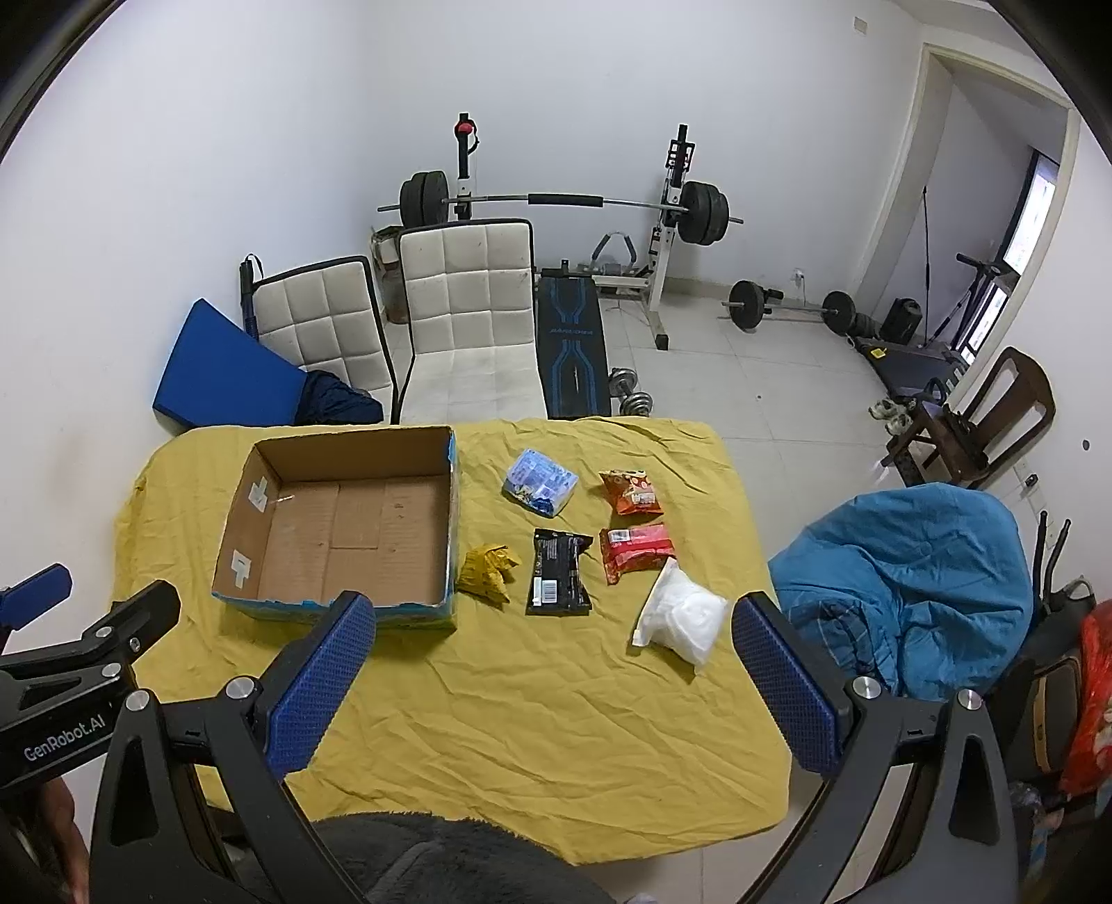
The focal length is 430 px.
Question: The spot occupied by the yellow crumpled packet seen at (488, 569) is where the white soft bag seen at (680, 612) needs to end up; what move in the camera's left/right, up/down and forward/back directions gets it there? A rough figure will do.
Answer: 0.24 m to the left; 0.05 m up; 0.04 m forward

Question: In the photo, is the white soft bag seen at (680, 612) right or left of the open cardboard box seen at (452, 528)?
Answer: Right

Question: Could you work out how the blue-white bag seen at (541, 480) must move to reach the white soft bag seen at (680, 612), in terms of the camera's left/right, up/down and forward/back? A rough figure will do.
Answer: 0.18 m to the right; 0.16 m down; 0.15 m back

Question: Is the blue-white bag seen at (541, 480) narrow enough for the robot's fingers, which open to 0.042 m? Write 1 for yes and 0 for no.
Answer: 0

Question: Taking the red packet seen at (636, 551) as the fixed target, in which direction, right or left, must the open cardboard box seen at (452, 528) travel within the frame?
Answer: Right

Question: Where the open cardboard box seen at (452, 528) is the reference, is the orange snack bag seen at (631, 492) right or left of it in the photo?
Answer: Right

